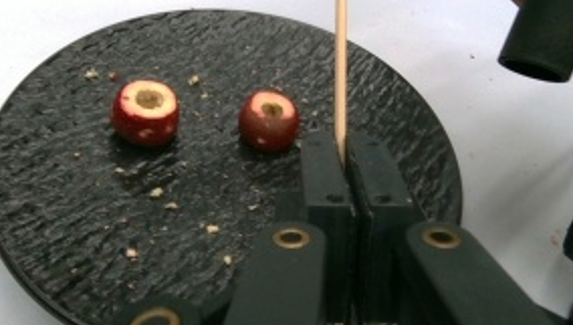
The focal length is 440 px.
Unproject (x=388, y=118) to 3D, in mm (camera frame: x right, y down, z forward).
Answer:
(55, -24, 235)

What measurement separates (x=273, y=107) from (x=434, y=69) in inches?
5.83

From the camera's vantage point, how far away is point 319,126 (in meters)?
0.233

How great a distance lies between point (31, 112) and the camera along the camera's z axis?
0.193m

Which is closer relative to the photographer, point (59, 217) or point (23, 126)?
point (59, 217)

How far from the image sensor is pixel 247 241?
0.589 feet

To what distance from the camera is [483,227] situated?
217 mm

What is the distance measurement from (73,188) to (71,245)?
1.10 inches

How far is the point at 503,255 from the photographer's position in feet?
0.680

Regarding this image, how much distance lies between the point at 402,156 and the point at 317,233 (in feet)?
0.510

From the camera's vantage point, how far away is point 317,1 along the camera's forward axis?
345mm

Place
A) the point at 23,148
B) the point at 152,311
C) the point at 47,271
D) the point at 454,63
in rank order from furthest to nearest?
the point at 454,63
the point at 23,148
the point at 47,271
the point at 152,311

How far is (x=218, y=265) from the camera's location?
169 mm

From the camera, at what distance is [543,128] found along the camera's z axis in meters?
0.279

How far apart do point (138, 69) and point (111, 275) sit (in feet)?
0.393

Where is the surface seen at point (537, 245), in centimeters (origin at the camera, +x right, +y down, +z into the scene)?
(12.4, 4.1, 21.5)

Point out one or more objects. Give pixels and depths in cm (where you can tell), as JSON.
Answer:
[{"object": "thin wooden skewer", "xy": [341, 23]}, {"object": "round black textured plate", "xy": [67, 204], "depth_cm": 17.1}]

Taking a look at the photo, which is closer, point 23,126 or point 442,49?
point 23,126
